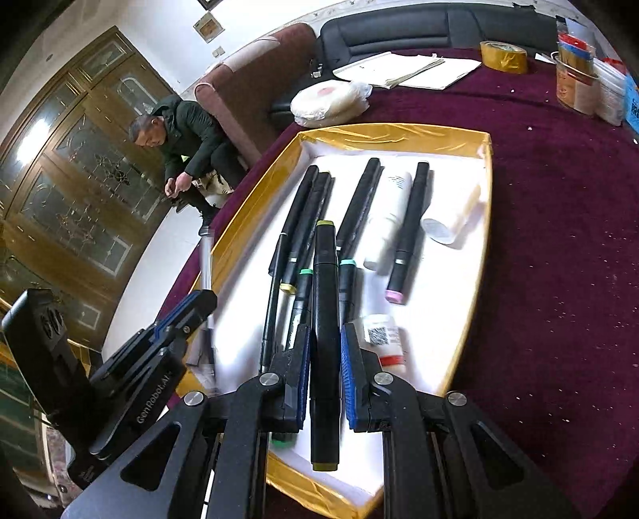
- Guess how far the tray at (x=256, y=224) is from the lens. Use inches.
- Roughly 10.5 in
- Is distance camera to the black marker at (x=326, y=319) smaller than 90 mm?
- No
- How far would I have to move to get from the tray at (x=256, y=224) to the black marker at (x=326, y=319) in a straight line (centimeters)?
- Roughly 18.2 cm
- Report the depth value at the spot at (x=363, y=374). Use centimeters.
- Roughly 8.1 cm
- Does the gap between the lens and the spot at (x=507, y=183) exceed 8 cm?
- Yes
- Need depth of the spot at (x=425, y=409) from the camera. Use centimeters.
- Roughly 6.7 cm
